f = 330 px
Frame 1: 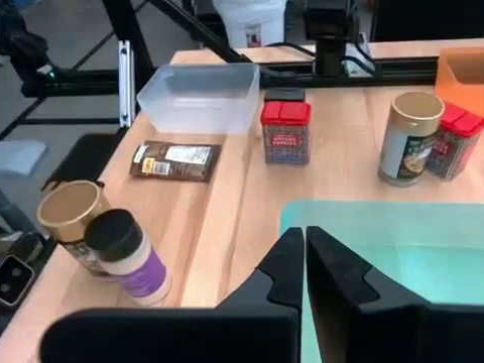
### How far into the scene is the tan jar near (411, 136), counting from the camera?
about 372 millimetres

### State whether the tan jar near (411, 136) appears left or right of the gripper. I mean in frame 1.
right

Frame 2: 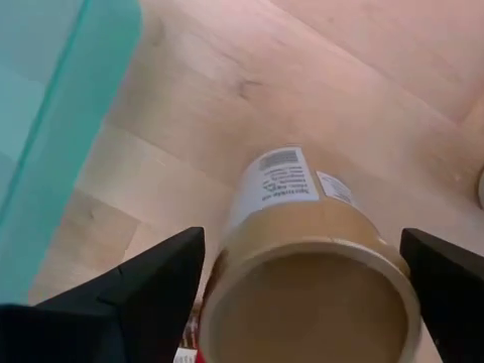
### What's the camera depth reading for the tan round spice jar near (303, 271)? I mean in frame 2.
about 85 millimetres

